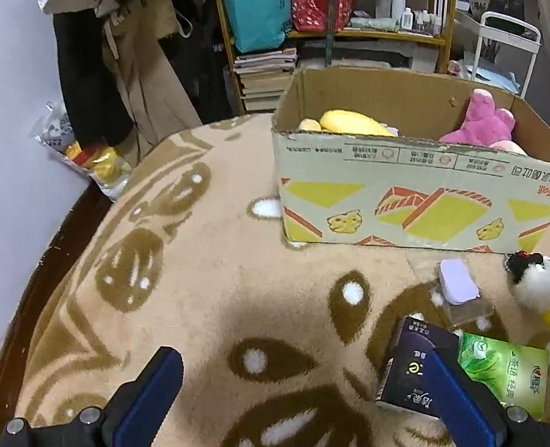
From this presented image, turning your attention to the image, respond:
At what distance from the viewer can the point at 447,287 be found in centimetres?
20.8

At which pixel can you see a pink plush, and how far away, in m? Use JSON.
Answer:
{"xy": [482, 120], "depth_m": 0.242}

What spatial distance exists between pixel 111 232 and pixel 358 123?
1.047 ft

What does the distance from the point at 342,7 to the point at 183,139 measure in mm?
650

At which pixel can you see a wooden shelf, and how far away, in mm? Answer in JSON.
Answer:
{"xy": [333, 35], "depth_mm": 717}

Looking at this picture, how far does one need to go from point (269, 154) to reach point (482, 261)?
0.872 feet

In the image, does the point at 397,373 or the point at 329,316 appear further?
the point at 329,316

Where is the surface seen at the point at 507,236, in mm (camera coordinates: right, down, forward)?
(201, 4, 211)

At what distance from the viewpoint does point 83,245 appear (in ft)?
3.373

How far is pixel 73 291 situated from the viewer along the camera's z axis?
27.8 centimetres

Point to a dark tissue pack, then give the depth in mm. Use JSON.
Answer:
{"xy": [412, 372], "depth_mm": 166}

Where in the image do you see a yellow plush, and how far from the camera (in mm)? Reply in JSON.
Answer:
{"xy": [353, 122], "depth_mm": 204}

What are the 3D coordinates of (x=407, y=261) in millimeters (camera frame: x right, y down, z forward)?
(112, 30, 241)

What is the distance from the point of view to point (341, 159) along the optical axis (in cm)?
19.7

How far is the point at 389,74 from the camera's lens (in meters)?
0.271

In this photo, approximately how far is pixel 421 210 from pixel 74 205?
1201 millimetres

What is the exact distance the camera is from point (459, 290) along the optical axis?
0.671ft

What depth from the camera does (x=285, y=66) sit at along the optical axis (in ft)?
2.861

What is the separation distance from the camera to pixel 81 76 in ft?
2.201

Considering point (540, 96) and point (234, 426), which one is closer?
point (234, 426)

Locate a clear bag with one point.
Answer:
(458, 283)

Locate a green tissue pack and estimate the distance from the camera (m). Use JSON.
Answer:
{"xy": [509, 372], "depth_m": 0.139}

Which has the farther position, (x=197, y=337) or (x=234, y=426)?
(x=197, y=337)
